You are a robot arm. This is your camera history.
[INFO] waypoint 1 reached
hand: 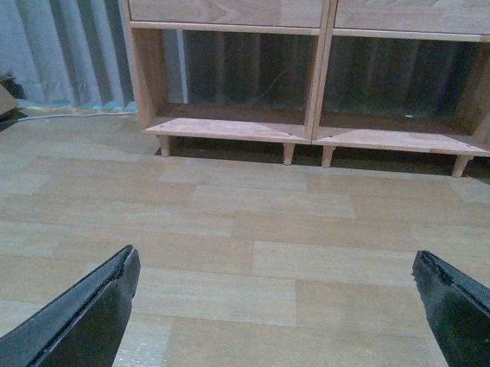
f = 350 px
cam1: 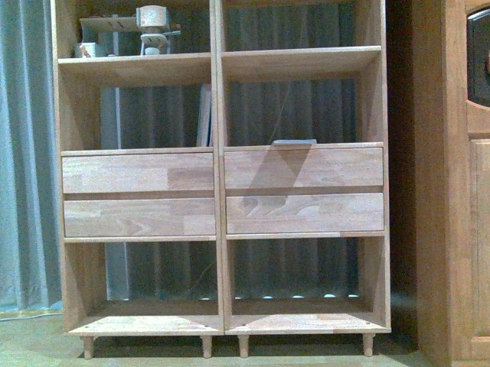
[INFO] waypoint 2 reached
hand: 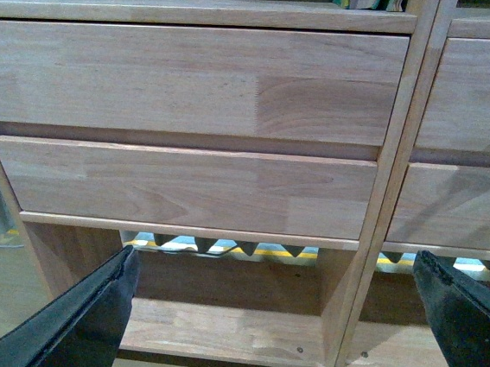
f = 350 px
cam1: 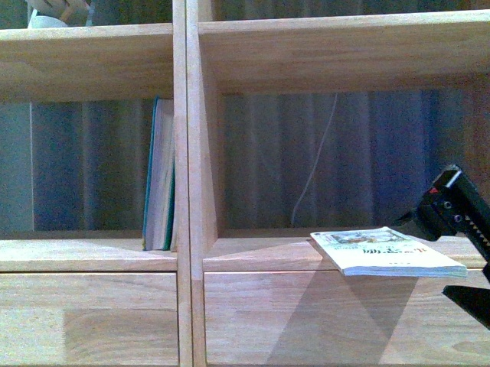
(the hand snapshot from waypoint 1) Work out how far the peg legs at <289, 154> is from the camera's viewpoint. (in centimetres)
~121.7 cm
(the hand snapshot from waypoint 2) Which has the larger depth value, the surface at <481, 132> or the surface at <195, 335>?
the surface at <195, 335>
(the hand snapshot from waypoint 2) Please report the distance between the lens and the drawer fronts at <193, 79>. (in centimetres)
~41.7 cm
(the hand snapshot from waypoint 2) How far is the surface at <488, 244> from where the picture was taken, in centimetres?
~50.3 cm
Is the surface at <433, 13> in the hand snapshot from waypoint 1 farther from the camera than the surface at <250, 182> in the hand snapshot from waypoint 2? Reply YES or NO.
YES
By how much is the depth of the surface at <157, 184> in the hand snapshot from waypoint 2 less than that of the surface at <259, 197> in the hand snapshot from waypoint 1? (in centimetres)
53.7 cm
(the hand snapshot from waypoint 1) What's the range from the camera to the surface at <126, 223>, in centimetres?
~92.5 cm
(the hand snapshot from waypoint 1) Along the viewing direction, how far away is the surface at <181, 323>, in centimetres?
~67.0 cm
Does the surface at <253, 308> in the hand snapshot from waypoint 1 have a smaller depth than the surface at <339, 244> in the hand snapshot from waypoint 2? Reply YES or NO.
NO
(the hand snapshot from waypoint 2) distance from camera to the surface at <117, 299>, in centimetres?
~8.5 cm
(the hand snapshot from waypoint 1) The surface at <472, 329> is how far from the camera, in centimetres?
~7.8 cm
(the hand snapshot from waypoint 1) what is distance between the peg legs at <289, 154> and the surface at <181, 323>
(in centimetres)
~72.1 cm
